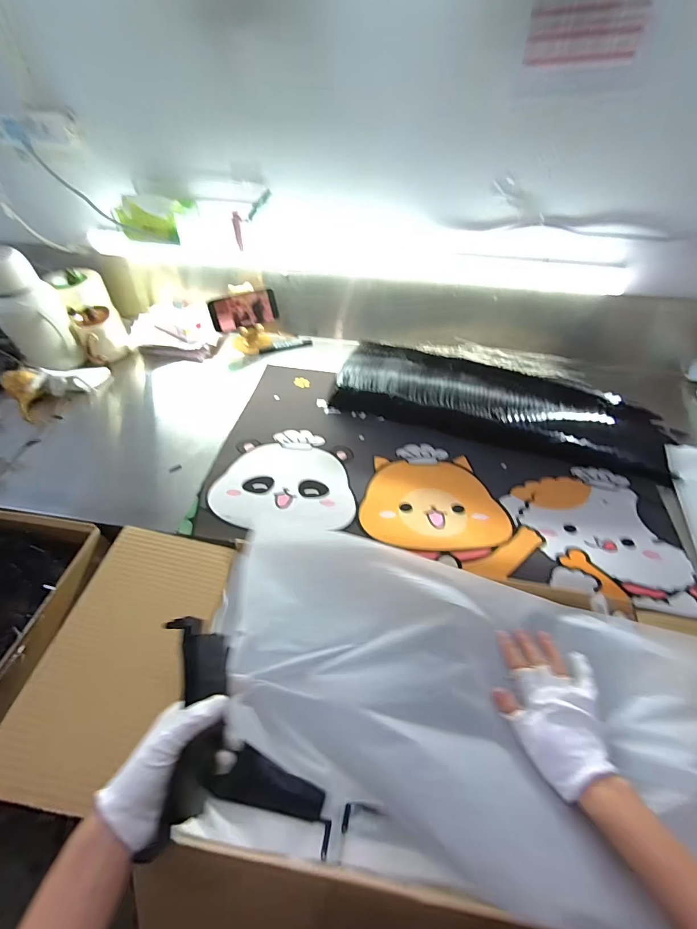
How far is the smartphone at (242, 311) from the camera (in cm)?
92.6
